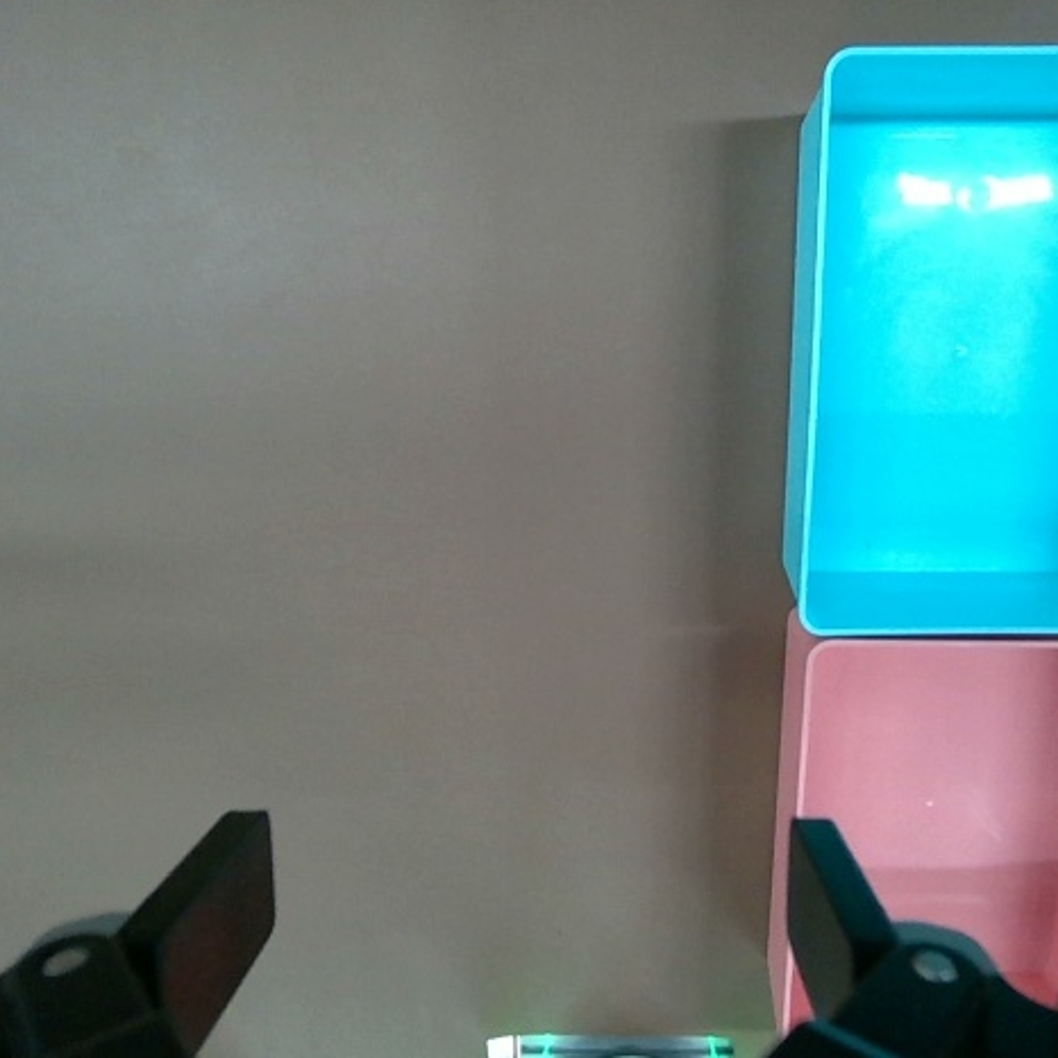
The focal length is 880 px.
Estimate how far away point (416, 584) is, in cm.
61.9
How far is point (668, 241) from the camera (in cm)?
56.5
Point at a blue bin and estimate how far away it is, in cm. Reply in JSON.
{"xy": [1031, 223], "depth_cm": 55.9}
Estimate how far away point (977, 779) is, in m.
0.64
